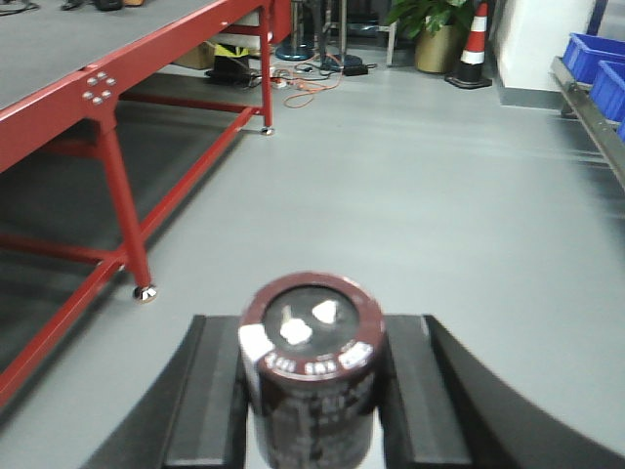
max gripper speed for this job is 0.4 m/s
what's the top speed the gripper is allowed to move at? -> 0.4 m/s
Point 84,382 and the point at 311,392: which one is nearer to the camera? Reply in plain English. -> The point at 311,392 is in front.
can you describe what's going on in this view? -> it's an indoor work area with a smooth grey-green floor and a red metal-framed table on the left. a shiny dark rounded object sits between black gripper parts at the bottom. there's a potted plant, a traffic cone and some cables at the back, plus blue bins on the right.
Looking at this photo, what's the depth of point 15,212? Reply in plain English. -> Estimated at 2.01 metres.
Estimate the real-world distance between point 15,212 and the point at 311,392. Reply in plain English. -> Estimated: 2.28 metres.
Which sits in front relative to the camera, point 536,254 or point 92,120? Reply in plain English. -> Point 92,120, I think.
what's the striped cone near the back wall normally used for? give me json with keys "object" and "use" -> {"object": "traffic cone", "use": "marking hazards or blocking off an area"}
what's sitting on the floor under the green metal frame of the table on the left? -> the table frame on the left is actually red, not green.
